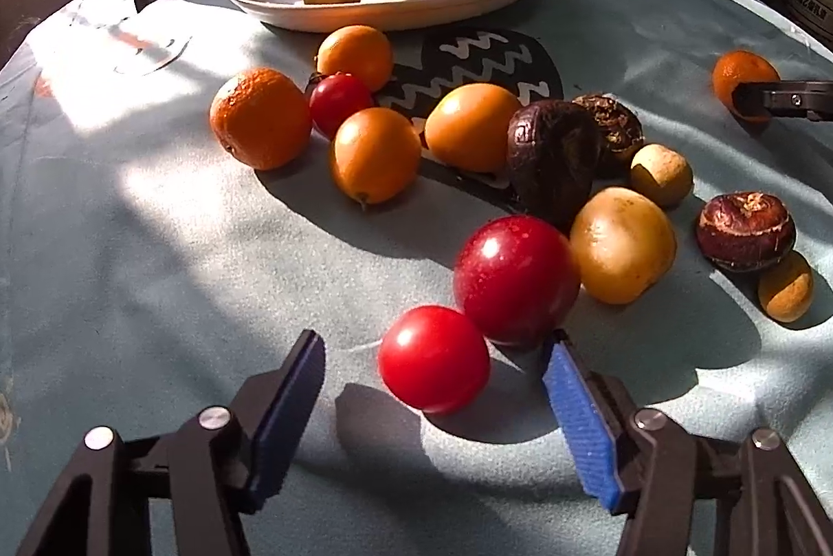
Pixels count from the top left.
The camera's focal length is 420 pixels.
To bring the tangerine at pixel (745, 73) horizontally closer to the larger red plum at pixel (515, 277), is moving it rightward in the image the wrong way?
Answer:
Yes.
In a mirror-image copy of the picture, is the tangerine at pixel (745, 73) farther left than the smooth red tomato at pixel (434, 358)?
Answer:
Yes.
